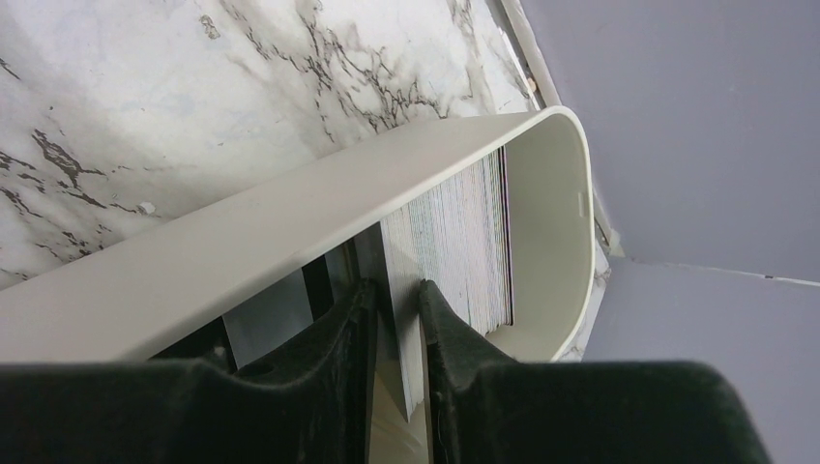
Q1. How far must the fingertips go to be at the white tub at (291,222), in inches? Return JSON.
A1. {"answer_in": 2.2}

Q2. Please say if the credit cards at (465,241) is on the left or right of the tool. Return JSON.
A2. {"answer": "right"}

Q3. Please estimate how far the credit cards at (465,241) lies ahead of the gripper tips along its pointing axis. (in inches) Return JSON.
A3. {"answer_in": 1.0}

